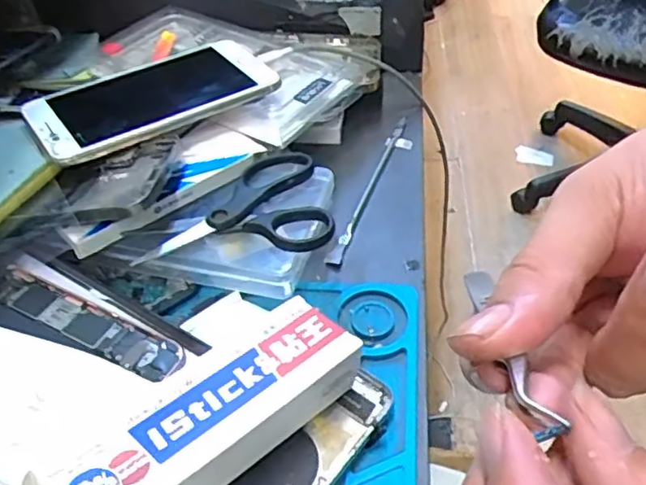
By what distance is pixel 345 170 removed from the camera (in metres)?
0.471

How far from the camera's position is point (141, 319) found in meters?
0.349

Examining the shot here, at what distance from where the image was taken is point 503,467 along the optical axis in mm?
134

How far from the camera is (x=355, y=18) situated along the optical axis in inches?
20.70

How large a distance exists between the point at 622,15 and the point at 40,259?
114.4 centimetres

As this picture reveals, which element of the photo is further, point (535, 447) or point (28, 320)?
point (28, 320)

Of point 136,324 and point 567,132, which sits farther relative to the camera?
point 567,132

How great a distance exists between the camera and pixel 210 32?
0.512m

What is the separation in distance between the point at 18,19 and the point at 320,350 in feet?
1.512

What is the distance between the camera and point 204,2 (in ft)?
1.730

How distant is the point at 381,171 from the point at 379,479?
234mm

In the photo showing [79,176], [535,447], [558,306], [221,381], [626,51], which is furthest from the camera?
[626,51]

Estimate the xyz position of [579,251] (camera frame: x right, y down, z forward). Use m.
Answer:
(0.074, 0.002, 0.185)

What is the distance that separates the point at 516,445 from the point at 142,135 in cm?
31.7

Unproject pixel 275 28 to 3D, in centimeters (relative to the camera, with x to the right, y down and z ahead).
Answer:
(-4.0, -17.7, 53.3)

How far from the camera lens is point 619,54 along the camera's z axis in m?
1.114

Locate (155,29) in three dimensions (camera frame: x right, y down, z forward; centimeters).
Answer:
(-13.5, -17.2, 51.9)

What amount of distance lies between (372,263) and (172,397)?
0.560 feet

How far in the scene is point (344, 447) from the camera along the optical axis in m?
0.311

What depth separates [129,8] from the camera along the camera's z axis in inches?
30.17

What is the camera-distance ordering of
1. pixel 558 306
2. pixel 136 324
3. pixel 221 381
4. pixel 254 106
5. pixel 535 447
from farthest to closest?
pixel 254 106 → pixel 136 324 → pixel 221 381 → pixel 558 306 → pixel 535 447

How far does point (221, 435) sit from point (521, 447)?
0.152 meters

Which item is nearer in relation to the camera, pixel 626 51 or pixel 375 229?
pixel 375 229
